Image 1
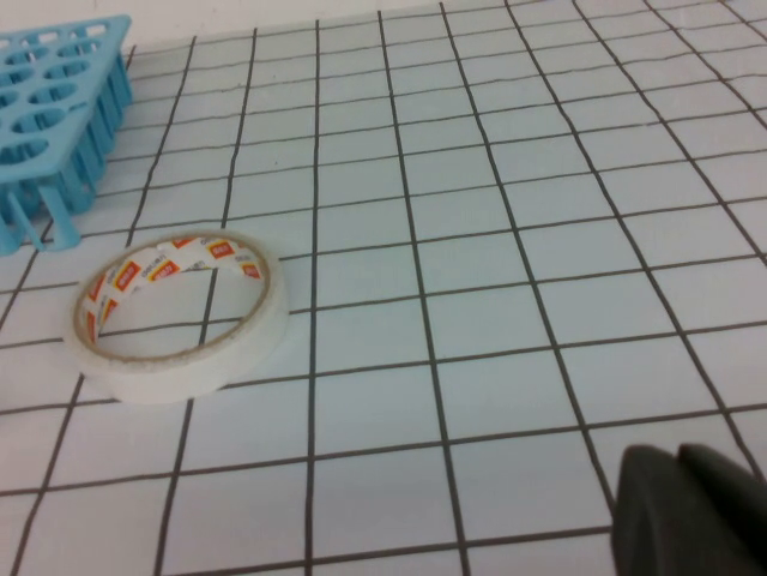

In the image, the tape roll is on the left.
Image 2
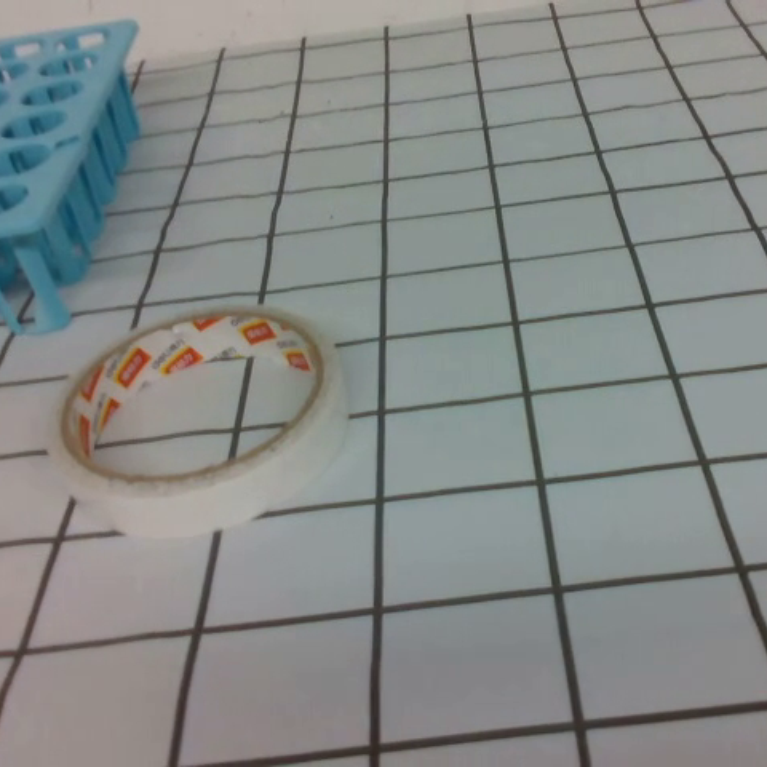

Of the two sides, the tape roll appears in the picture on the left.
